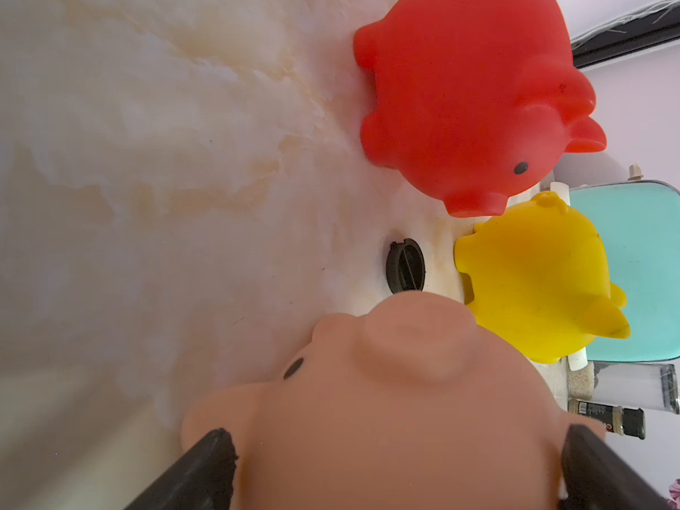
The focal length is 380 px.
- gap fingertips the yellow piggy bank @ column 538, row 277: 20 cm
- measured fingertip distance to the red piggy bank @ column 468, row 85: 14 cm
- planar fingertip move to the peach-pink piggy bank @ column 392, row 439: 0 cm left, 1 cm up
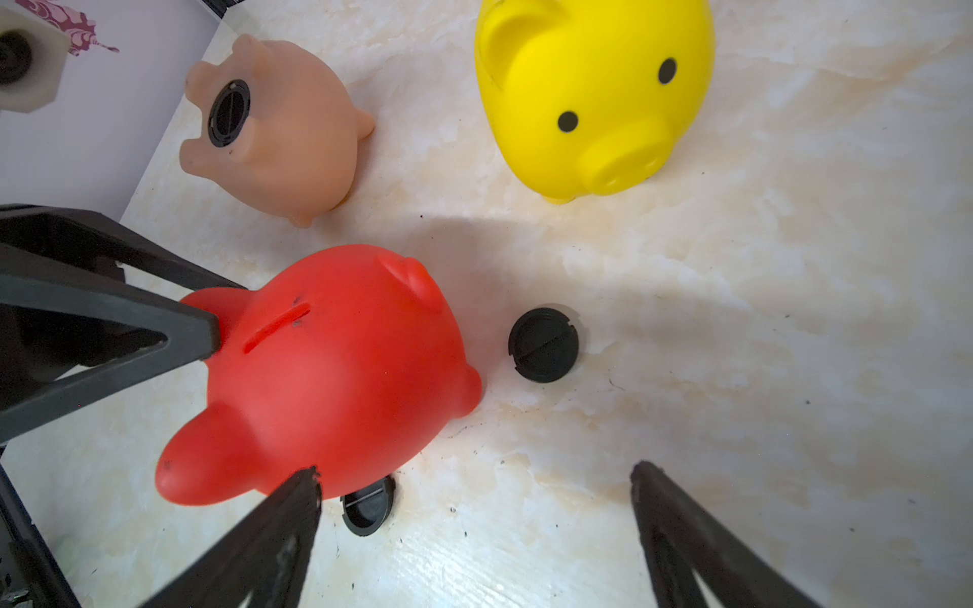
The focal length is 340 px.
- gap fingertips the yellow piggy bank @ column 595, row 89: 13 cm
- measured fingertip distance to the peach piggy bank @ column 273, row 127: 23 cm
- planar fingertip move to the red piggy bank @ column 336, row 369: 5 cm left, 1 cm up
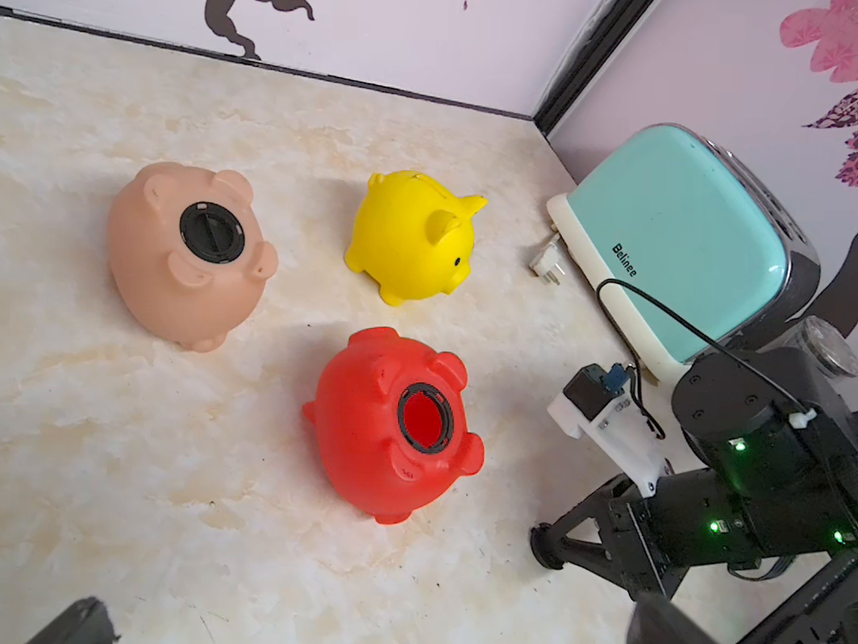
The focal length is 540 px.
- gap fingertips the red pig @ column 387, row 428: 24 cm
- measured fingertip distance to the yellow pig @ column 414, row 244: 40 cm
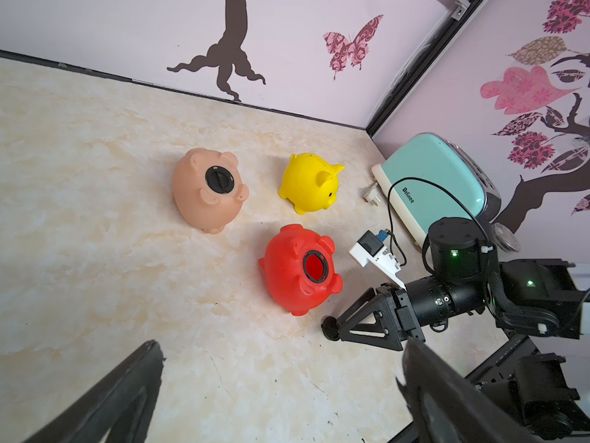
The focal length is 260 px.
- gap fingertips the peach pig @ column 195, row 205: 29 cm
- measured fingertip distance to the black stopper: 30 cm
